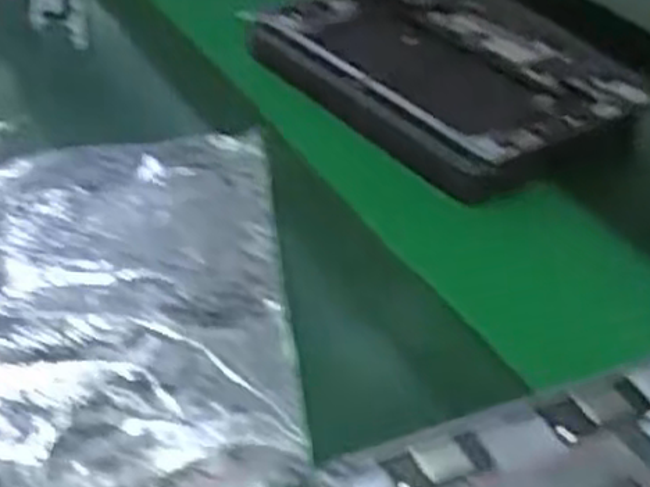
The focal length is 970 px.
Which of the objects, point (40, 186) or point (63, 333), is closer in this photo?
point (63, 333)

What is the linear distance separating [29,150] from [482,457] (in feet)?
1.178

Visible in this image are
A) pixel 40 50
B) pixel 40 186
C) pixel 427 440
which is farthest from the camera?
pixel 40 50

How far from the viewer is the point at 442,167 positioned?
60.3 centimetres

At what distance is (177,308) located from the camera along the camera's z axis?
454 millimetres

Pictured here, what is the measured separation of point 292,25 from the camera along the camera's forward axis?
0.722 meters

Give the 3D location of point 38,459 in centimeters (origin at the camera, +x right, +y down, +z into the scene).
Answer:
(-11.8, 8.9, 39.3)

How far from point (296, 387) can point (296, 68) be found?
0.304 metres

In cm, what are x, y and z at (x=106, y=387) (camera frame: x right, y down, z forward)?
(-9.6, 6.4, 42.4)

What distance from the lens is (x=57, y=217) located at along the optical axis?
510 millimetres

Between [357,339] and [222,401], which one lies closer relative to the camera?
[222,401]

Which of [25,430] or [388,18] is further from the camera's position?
[388,18]

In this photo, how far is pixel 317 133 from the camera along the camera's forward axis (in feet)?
2.156

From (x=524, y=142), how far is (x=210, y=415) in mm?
288

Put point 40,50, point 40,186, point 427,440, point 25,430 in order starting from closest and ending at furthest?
point 427,440, point 25,430, point 40,186, point 40,50

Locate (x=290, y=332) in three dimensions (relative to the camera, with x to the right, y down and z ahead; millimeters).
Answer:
(-17, 43, 474)

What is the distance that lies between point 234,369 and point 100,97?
0.968 ft

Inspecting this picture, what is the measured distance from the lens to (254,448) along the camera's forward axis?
40.9 cm

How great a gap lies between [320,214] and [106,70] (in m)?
0.250

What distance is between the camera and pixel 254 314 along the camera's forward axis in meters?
0.471

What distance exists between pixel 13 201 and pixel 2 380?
0.137m

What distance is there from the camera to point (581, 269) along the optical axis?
565 mm

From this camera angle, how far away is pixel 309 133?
660 mm
